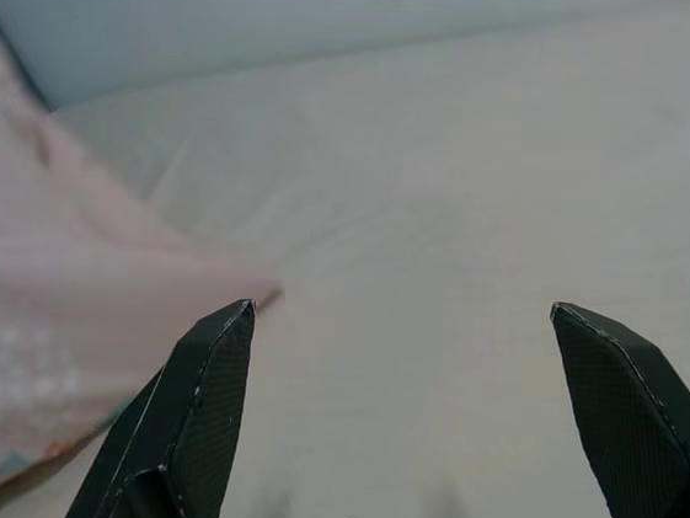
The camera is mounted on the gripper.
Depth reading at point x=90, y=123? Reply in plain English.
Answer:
The camera's distance to point x=90, y=123 comes out to 84 centimetres.
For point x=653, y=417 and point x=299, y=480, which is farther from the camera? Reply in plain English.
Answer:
Out of point x=653, y=417 and point x=299, y=480, the one further from the camera is point x=299, y=480.
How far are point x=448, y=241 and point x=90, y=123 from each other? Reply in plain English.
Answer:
The real-world distance between point x=448, y=241 and point x=90, y=123 is approximately 72 centimetres.
